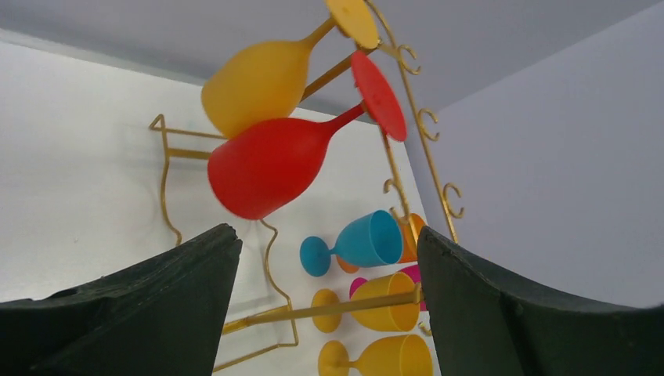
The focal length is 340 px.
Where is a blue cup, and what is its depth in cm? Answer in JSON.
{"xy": [369, 242], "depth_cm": 49.1}
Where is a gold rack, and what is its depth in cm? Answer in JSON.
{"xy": [282, 313], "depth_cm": 39.8}
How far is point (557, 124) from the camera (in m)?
0.800
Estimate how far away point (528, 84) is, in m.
0.837
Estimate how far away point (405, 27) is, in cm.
58.7
